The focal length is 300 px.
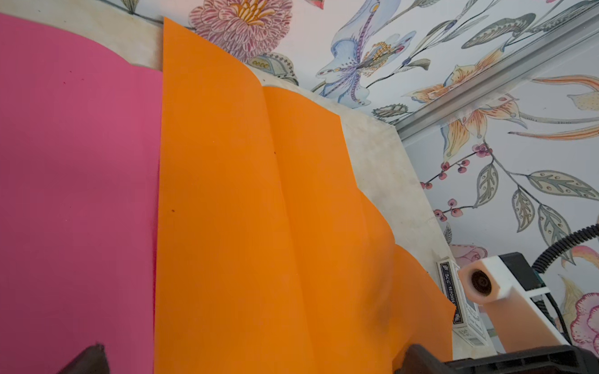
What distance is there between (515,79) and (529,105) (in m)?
0.047

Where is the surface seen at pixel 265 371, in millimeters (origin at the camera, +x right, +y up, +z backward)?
(-19, -94, -160)

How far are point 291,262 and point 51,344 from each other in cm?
14.3

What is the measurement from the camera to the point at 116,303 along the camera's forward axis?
116 mm

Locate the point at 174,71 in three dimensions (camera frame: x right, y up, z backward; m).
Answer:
(-0.084, 0.072, -0.193)

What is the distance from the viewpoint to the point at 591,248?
20.60 inches

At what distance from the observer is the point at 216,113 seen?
0.688 ft

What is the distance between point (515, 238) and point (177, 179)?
0.599 metres

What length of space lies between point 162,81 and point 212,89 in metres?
0.039

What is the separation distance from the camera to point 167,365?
0.122m

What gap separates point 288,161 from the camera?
26.0 centimetres

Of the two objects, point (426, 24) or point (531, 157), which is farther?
point (531, 157)

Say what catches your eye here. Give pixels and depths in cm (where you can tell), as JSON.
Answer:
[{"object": "small white printed box", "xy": [455, 297]}, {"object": "orange sheet", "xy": [249, 234], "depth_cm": 19.1}, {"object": "pink sheet", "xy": [15, 210], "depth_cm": 10.1}]

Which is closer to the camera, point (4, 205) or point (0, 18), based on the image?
point (4, 205)

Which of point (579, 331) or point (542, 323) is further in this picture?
point (579, 331)

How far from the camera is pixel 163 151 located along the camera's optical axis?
16.3 cm

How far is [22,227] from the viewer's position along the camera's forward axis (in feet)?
0.330

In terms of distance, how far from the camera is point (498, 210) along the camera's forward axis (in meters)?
0.585
